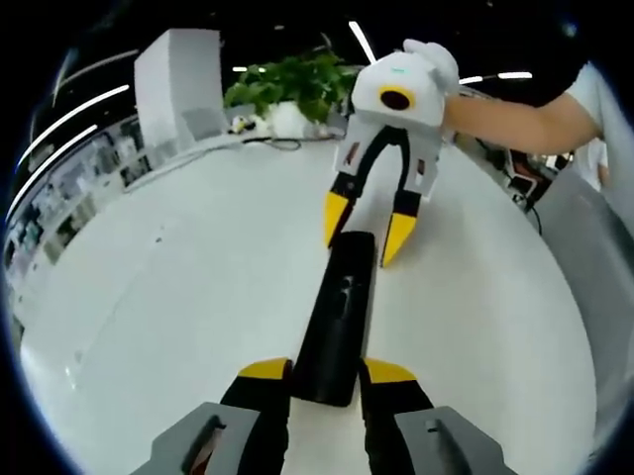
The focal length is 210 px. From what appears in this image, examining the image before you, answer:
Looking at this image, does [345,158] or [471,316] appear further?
[345,158]

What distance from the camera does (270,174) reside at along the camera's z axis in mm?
364

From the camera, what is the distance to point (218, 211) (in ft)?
0.90

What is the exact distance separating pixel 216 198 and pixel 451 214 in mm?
369

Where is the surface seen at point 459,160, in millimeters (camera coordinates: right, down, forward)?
(392, -279, 494)

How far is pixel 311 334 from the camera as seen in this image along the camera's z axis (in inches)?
5.27

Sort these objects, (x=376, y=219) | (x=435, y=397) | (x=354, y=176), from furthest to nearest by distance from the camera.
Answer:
(x=376, y=219), (x=354, y=176), (x=435, y=397)

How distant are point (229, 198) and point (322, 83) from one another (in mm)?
385

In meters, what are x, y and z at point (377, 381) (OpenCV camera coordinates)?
(0.021, 0.053, 0.075)

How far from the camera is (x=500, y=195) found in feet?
1.11

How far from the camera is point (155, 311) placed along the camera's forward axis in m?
0.15

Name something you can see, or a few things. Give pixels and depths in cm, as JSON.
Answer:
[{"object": "green potted plant", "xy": [287, 84], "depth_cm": 39.6}, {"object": "white round tabletop", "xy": [188, 297], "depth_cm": 16.5}]

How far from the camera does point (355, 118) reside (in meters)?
0.17

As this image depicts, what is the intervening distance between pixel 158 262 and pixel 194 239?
0.06 m

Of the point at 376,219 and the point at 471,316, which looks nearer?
the point at 471,316

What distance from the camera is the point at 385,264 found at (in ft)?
0.62

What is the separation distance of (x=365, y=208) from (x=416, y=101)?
0.529ft

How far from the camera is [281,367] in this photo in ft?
0.30
